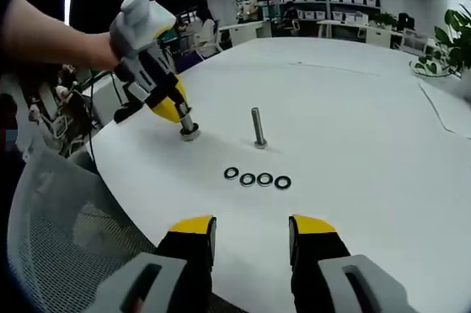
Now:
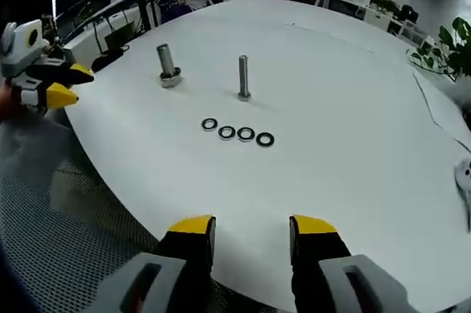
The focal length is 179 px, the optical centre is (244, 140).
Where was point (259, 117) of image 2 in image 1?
[275, 162]
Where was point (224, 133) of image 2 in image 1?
[245, 180]
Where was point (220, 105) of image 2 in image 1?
[239, 154]
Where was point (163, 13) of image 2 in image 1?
[176, 62]
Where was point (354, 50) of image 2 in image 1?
[359, 77]
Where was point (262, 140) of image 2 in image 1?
[280, 183]
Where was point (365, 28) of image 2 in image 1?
[368, 50]
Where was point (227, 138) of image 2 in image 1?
[248, 184]
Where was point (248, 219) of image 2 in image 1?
[271, 255]
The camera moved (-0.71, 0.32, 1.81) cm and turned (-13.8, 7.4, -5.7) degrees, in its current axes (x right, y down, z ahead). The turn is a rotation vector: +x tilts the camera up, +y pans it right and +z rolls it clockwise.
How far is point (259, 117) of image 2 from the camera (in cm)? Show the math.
Same point in image 1: (275, 162)
Lens distortion: small
With the camera's turn undone = (275, 162) rotated by (13.8, -7.4, 5.7) degrees = (251, 120)
Shift in x = 251 - 259 = -8 px, too small to triangulate
Depth ~ 20.9 cm
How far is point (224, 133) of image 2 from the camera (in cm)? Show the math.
Same point in image 1: (245, 180)
Lens distortion: small
With the camera's turn undone = (245, 180) rotated by (13.8, -7.4, 5.7) degrees = (220, 135)
Shift in x = 220 - 224 = -4 px, too small to triangulate
Depth ~ 19.7 cm
